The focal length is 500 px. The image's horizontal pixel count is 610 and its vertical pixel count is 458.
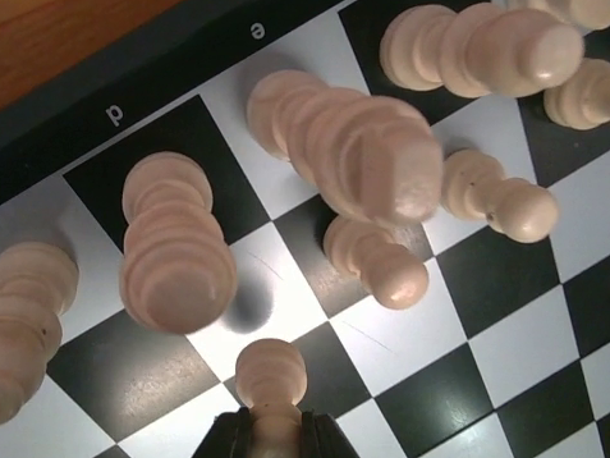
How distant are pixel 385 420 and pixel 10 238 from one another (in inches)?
4.35

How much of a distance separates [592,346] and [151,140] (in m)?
0.15

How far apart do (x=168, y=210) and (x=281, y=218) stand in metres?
0.04

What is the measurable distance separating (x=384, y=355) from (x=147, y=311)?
89 mm

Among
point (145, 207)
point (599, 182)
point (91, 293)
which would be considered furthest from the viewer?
point (599, 182)

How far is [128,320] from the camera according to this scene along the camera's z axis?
0.11m

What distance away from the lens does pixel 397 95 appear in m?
0.11

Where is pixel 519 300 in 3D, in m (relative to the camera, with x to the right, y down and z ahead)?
(0.061, 0.020, 0.144)

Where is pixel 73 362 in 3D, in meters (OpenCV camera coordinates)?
(-0.054, 0.031, 0.111)

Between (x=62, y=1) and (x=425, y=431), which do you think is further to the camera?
(x=425, y=431)

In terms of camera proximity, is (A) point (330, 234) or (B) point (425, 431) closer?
(A) point (330, 234)

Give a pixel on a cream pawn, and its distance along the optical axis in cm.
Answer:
(271,381), 9.7 cm

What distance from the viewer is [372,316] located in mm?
131

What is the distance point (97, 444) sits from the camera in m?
0.12

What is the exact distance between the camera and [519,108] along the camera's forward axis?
0.400ft

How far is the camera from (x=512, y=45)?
7.4cm

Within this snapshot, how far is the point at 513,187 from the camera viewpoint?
0.10m

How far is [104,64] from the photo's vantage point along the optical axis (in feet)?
0.30
